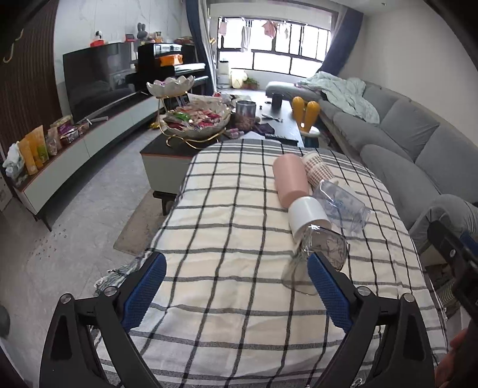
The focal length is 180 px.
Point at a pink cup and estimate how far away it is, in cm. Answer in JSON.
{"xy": [287, 167], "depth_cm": 36.2}
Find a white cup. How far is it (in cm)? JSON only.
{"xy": [306, 212], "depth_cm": 28.0}
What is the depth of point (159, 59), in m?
1.665
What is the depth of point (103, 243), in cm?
79.5
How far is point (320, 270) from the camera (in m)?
0.090
